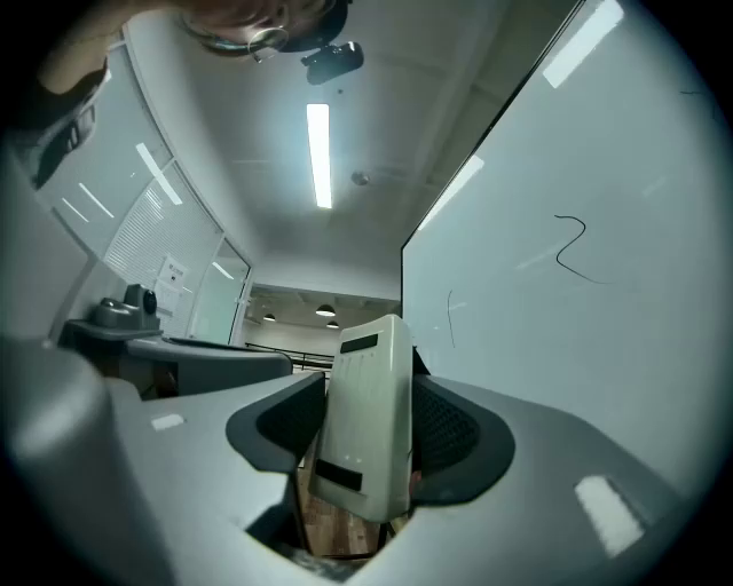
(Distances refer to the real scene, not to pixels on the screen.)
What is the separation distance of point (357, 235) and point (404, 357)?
8.653 feet

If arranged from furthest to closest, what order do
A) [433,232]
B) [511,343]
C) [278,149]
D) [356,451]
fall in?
[278,149] → [433,232] → [511,343] → [356,451]

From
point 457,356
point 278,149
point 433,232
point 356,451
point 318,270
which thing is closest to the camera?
point 356,451

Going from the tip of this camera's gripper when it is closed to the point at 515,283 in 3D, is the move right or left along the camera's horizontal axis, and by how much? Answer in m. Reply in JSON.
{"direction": "right", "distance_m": 0.304}

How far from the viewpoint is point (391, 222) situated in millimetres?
2339

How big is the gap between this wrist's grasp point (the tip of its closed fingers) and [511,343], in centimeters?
34.1

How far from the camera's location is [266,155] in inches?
57.60

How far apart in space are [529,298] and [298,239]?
2957mm

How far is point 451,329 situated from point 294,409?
1.658 ft

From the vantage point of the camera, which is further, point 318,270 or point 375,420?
point 318,270

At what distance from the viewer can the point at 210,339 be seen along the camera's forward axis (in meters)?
1.860

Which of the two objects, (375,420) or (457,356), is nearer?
(375,420)

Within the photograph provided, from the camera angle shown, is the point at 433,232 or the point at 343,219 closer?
the point at 433,232

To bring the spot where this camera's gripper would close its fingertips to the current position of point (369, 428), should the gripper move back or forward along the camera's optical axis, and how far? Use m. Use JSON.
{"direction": "back", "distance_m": 0.034}

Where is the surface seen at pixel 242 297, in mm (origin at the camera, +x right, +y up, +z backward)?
(-2036, -97, -2441)

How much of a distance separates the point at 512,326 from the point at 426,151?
1.926 metres

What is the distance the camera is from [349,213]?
224.0 cm

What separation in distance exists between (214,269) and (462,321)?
107.92 inches

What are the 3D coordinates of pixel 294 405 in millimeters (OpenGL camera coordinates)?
(-33, -51, -65)

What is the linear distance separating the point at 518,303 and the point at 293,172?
230.4cm

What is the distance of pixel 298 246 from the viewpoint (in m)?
2.839

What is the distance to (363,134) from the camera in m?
1.344

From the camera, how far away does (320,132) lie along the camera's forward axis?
1.144 m

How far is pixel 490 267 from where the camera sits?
0.357m

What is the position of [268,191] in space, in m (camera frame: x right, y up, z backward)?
(-1.303, 1.303, -1.902)

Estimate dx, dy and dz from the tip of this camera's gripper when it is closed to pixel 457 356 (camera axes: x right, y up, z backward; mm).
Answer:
(255, -129, -326)

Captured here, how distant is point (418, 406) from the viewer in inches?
3.02
